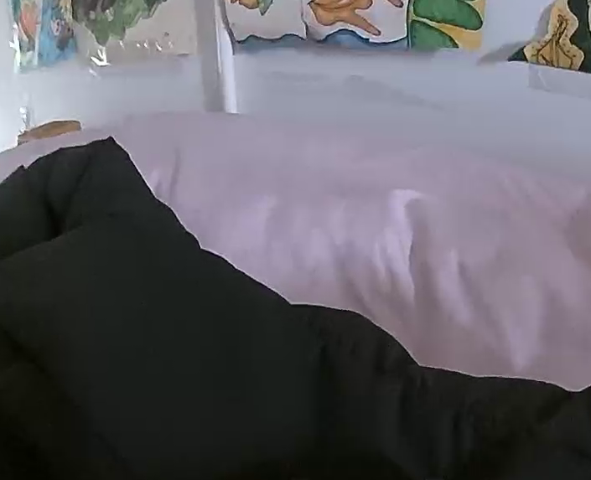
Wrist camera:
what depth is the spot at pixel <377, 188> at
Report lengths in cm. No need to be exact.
33 cm

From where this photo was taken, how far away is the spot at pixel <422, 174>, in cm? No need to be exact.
34 cm

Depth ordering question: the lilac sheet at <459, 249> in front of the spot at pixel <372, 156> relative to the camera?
yes

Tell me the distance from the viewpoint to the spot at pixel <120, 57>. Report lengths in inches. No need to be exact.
25 in

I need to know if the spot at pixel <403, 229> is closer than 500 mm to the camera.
yes

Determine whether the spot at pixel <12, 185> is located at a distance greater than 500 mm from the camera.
no

